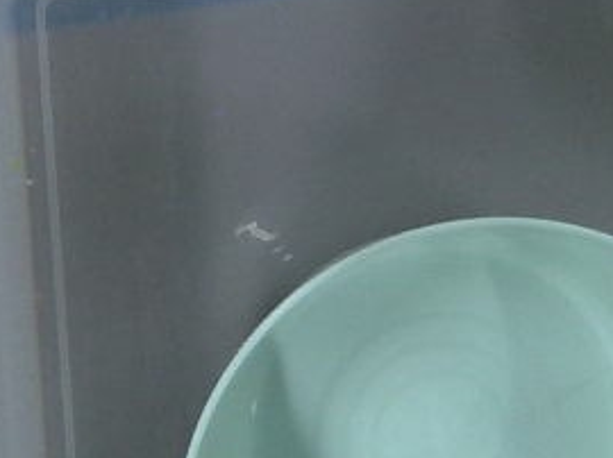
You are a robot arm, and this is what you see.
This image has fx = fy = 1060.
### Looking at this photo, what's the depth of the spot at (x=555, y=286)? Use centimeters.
24.1 cm

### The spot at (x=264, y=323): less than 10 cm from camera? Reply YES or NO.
NO

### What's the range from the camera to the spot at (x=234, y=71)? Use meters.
0.233 m

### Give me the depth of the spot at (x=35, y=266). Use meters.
0.238 m

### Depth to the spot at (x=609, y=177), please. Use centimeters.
24.7 cm

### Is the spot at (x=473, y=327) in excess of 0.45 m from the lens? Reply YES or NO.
NO

